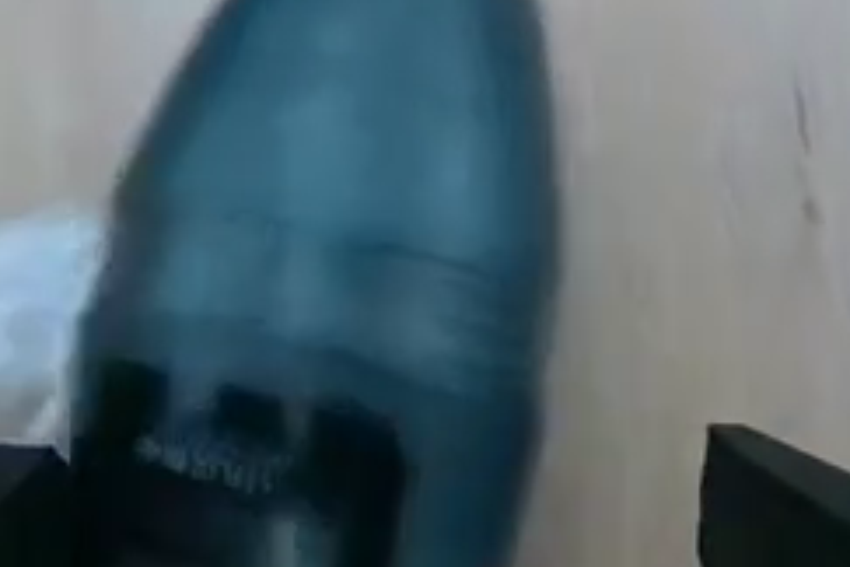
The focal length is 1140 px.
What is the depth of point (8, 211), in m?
0.15
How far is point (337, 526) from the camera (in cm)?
9.6
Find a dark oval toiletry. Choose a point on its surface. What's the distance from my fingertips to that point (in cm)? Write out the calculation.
Where the fingertips would meet: pixel (380, 466), depth ~ 11.0 cm
Dark oval toiletry: pixel (323, 295), depth ~ 9.7 cm
Ahead = object depth - fingertip depth = 9.7 - 11.0 = -1.3 cm
Right of the fingertips ~ -0.6 cm
Down from the fingertips ~ -1.7 cm
Total distance = sqrt(ahead**2 + right**2 + down**2) = sqrt((-1.3)**2 + (-0.6)**2 + (-1.7)**2) = 2.2 cm
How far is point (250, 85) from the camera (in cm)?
10.4
